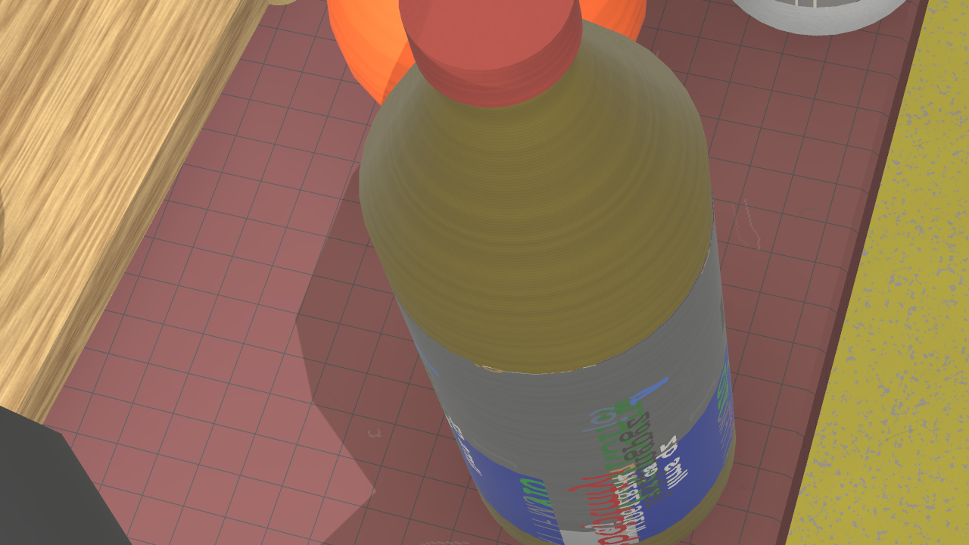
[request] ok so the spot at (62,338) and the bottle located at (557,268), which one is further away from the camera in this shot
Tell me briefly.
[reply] I'd go with the spot at (62,338).
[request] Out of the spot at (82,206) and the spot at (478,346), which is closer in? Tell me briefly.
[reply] The spot at (478,346) sits closer.
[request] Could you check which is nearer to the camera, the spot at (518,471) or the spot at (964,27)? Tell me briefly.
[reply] That's the spot at (518,471).
